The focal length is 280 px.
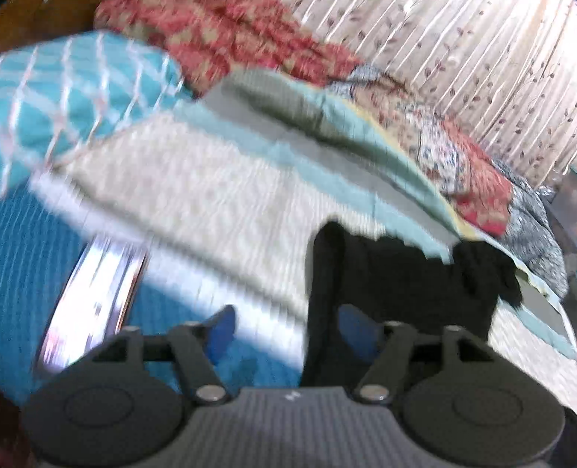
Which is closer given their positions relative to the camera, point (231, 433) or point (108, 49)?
point (231, 433)

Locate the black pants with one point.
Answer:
[400, 277]

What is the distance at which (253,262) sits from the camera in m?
0.285

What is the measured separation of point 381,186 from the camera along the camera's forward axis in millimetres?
571

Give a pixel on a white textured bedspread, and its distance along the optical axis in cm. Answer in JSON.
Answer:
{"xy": [196, 199], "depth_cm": 32.4}

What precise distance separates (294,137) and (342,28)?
83.6 cm

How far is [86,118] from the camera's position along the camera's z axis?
30.7cm

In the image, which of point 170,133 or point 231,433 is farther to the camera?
point 170,133

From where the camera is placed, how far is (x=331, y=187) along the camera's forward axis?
0.478m

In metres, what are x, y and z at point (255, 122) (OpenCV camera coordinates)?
(-0.072, -0.242, 0.563)

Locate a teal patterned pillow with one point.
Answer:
(66,99)

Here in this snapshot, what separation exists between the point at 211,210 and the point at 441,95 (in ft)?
4.074

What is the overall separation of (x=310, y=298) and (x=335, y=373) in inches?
3.30

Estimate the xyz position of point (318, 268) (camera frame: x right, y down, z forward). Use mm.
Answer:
(33, 38, 306)

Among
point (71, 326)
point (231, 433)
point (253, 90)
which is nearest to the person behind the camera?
point (231, 433)

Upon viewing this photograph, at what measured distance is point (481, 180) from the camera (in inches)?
24.36

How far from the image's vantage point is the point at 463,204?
24.93 inches

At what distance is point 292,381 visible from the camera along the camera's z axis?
20.4 cm

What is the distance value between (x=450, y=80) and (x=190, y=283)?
1.341 m

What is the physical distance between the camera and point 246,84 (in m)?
0.581
